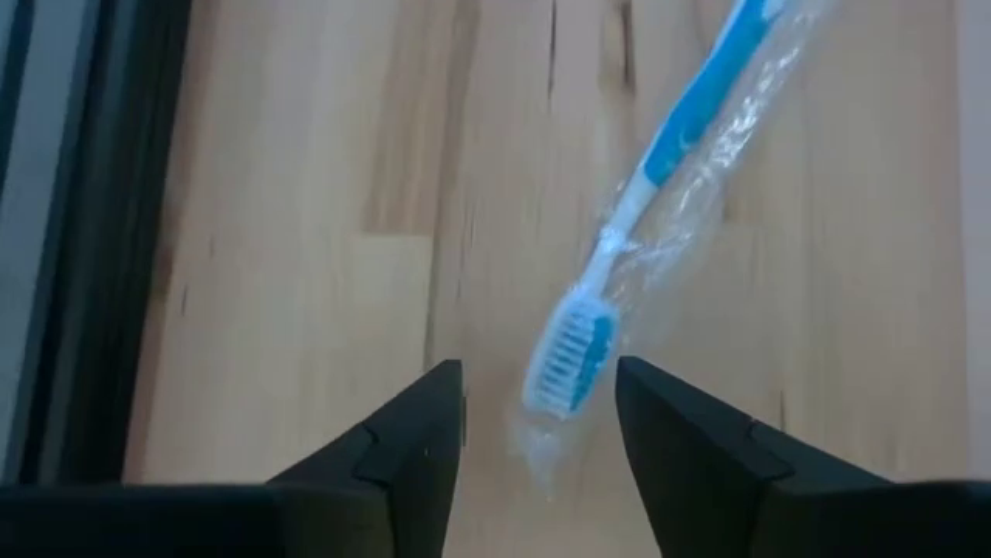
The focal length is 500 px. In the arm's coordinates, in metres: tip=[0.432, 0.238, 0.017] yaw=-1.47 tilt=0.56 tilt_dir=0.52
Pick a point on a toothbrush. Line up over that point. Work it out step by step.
Toothbrush: at (573, 349)
Where the gripper would land: (554, 370)
Error right in the picture ≈ 0.004 m
Error up in the picture ≈ 0.005 m
Picture right, in the arm's axes = (cos(yaw), sin(yaw)) = (cos(-1.47), sin(-1.47)) = (0.101, -0.995)
Picture up, in the arm's axes = (-sin(yaw), cos(yaw)) = (0.995, 0.101)
Move = error right × picture right + error up × picture up = 0.004 × (0.101, -0.995) + 0.005 × (0.995, 0.101) = (0.005, -0.003) m
Goal = tip + move = (0.432, 0.238) + (0.005, -0.003) = (0.437, 0.235) m
Distance to move = √(0.005² + (-0.003)²) = 0.006 m
Lined up to begin with (within 0.02 m)? 0.006 < 0.02, so yes
